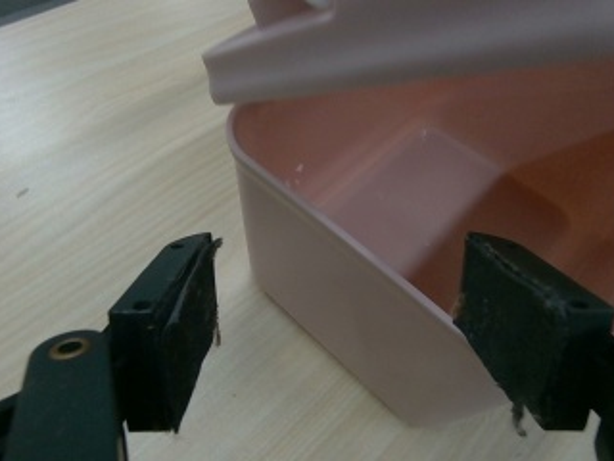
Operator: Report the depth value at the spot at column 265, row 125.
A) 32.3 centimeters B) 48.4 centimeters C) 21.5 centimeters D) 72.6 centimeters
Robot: C)
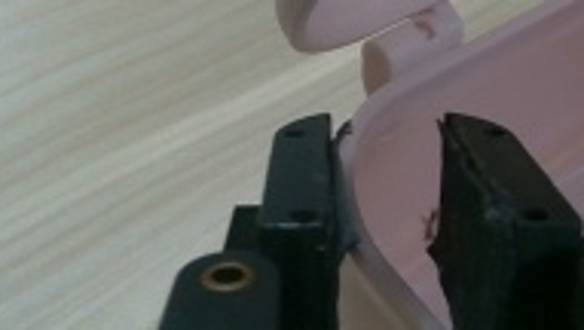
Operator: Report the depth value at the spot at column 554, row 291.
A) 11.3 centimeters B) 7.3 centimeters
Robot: B)
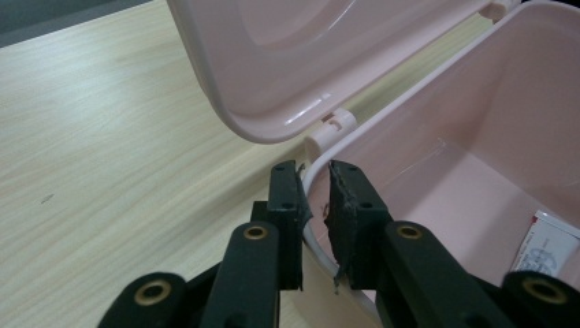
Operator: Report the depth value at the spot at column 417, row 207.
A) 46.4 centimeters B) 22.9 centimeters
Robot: B)
